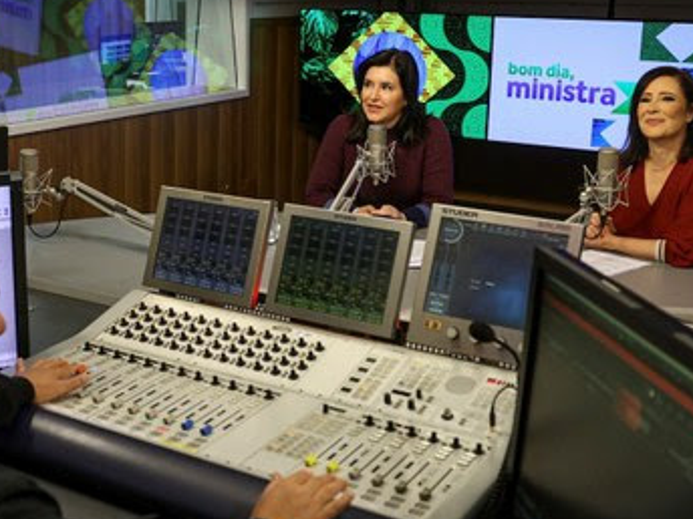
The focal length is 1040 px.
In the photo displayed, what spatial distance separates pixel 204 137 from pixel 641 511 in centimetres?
549

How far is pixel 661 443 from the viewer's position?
1.09m

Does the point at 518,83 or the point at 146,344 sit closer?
the point at 146,344

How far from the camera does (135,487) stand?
1.52 meters

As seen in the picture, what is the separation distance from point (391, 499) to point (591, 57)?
16.5ft

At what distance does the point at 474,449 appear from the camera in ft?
5.21

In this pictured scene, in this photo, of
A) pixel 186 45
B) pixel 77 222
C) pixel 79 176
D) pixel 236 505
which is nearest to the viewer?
pixel 236 505

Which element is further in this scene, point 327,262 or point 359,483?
point 327,262

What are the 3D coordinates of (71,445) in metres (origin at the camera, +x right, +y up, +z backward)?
(-0.44, -0.30, -1.61)

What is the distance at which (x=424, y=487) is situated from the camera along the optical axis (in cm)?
146

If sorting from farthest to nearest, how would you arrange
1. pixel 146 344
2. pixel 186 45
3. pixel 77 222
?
1. pixel 186 45
2. pixel 77 222
3. pixel 146 344

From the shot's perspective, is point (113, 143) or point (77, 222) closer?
point (77, 222)

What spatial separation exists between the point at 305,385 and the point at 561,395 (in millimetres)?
549

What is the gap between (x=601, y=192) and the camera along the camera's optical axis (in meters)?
2.68

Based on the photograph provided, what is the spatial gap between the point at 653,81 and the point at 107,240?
180 centimetres

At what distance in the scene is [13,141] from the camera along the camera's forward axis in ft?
16.1

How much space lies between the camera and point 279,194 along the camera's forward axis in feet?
23.7

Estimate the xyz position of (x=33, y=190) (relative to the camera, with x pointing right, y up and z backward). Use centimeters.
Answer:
(-88, 20, -283)

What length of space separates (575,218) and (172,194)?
35.3 inches

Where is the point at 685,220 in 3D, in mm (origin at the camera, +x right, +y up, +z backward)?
(1019, 118, -3346)

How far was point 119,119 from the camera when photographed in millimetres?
5645

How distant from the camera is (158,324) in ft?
6.67

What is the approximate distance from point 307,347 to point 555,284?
2.08ft
